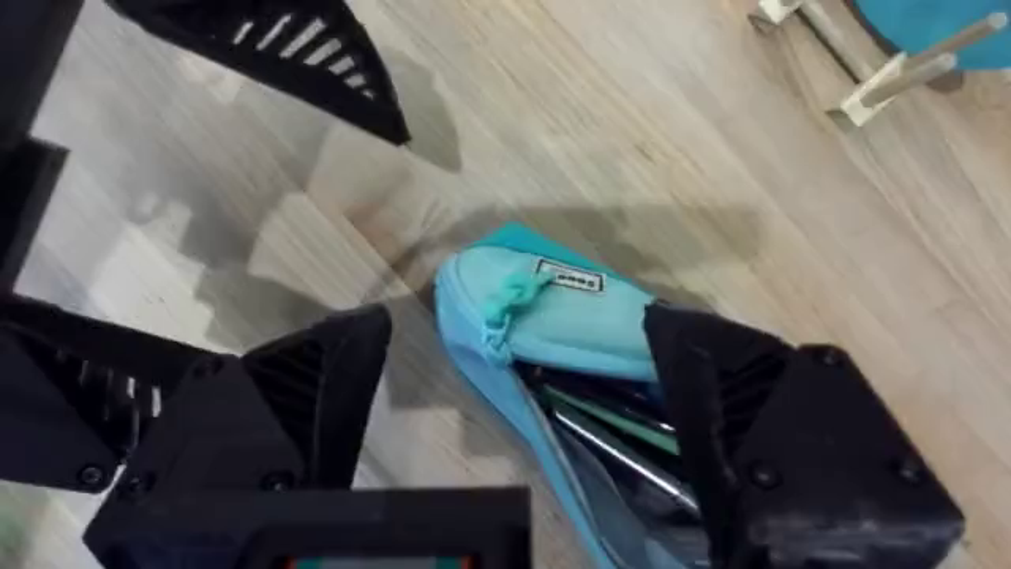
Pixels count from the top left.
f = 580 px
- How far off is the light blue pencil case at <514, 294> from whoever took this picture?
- About 23.4 cm.
